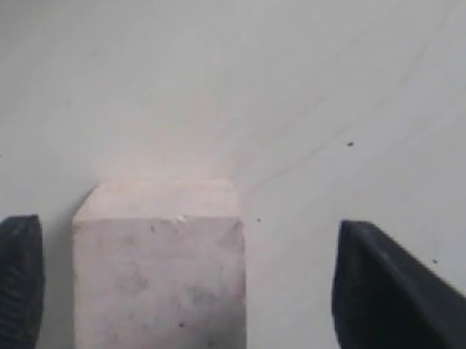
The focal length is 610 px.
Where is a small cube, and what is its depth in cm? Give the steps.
Pixel: (159, 255)
Edges: (75, 283), (245, 280)
Size in pixels = sqrt((245 - 75)^2 + (283 - 280)^2) = 170 px
Real size: about 3.9 cm
Depth = focal length * real size / size in pixels = 610 * 3.9 / 170 = 14.0 cm
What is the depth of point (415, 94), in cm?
17.2
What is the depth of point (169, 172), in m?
0.176
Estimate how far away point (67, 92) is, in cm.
17.5
